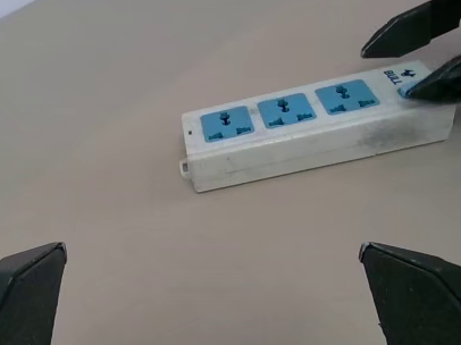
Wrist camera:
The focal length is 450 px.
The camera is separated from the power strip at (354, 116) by 28 centimeters.
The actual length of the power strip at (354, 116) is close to 15 centimeters.
